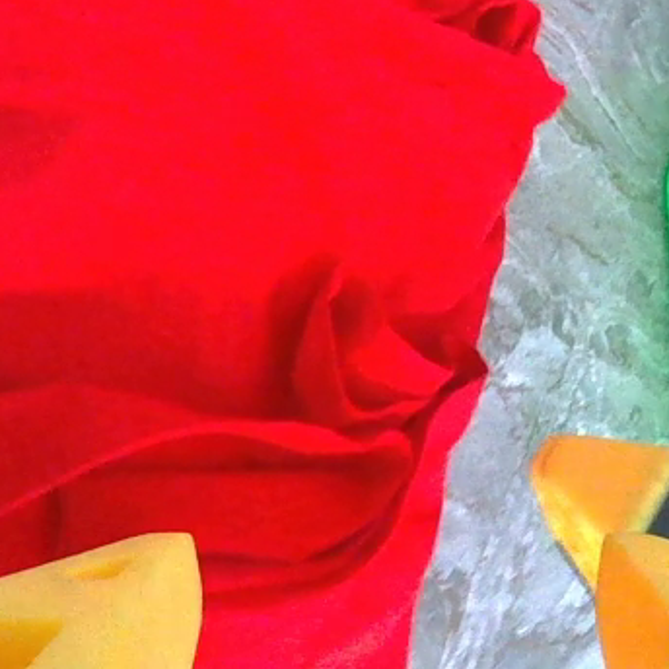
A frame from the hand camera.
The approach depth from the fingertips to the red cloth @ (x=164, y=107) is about 14cm.
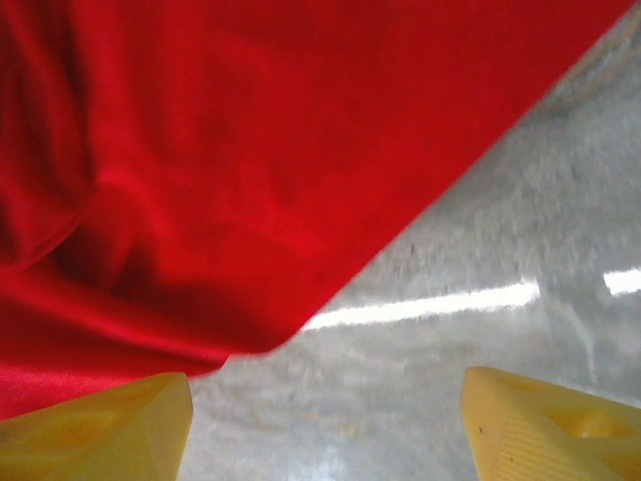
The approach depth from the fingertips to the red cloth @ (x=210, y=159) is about 6cm.
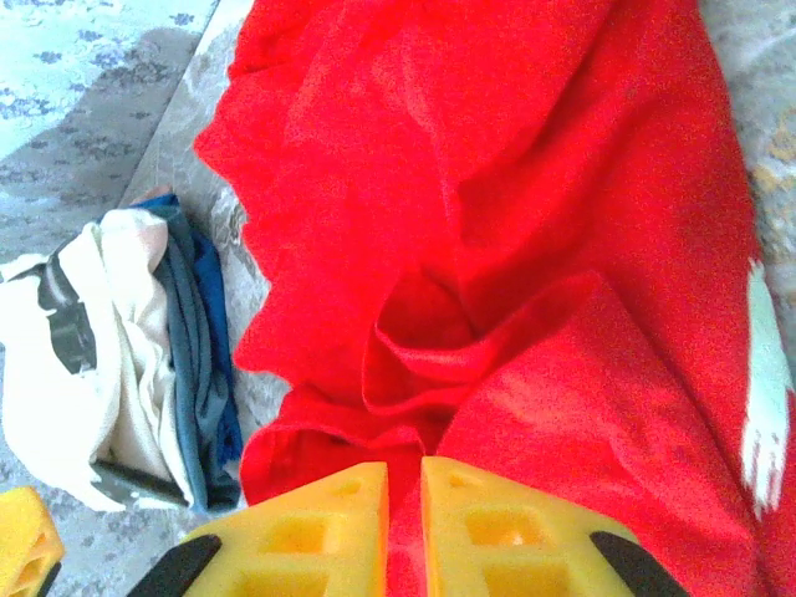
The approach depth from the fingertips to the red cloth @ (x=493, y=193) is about 6cm.
